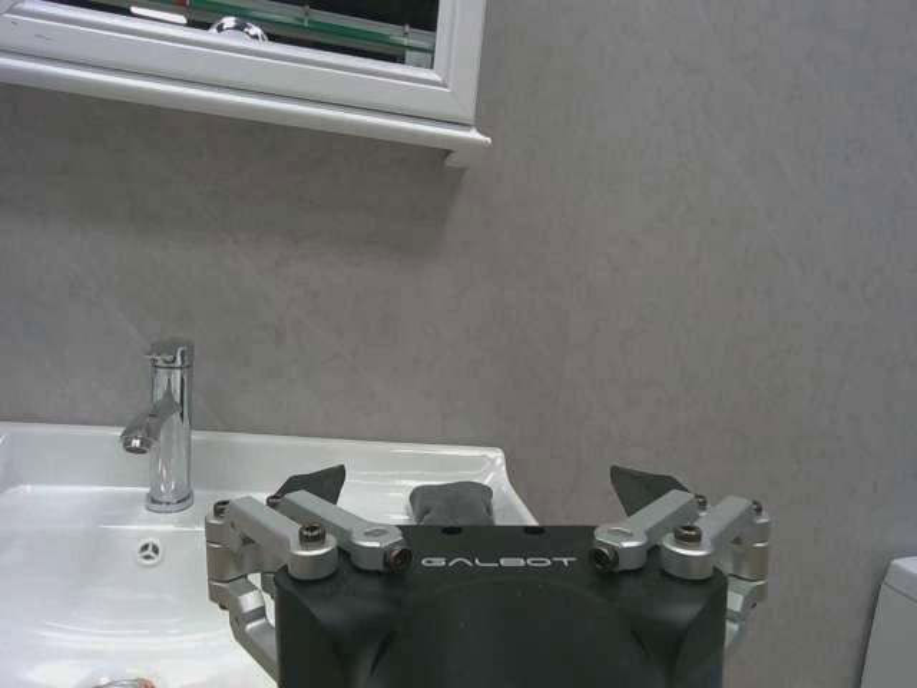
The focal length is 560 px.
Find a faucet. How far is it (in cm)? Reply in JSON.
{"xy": [158, 433], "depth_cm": 53.9}
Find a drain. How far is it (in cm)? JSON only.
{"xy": [148, 551], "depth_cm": 58.7}
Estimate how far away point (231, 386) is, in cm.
70.5
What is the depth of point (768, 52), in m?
0.775
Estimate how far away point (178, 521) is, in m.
0.617
